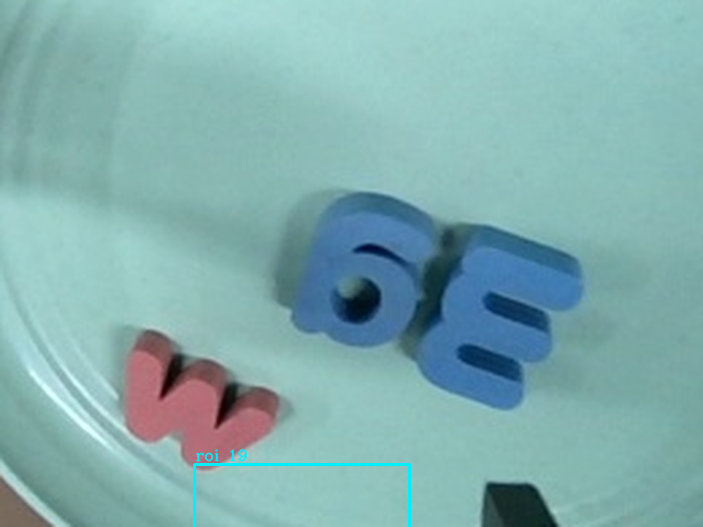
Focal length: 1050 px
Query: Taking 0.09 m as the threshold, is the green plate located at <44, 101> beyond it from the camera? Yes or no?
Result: Yes
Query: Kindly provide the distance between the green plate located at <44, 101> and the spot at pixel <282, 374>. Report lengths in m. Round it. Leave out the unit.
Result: 0.08
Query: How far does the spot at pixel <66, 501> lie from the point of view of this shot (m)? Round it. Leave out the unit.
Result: 0.24
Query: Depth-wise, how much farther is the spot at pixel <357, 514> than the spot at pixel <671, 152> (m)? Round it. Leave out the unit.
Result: 0.06
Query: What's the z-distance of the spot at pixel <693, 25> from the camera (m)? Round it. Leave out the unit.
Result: 0.19
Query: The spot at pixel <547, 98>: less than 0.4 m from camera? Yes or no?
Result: Yes
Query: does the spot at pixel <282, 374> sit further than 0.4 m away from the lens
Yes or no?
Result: No
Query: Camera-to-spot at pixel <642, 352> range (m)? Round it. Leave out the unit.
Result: 0.22
